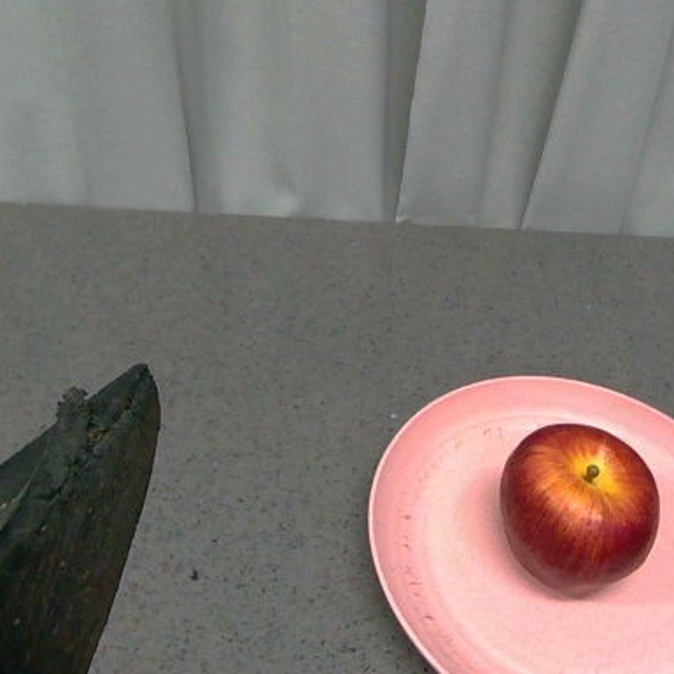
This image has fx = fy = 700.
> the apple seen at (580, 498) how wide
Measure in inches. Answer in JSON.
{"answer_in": 3.0}
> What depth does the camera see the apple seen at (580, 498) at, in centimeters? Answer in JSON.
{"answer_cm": 33.6}
